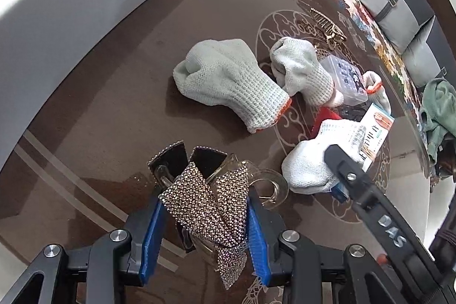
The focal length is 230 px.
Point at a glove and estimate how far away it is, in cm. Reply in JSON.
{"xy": [223, 72], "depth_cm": 16.9}
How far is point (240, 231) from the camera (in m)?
0.103
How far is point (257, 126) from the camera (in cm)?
18.1
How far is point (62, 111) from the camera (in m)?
0.152
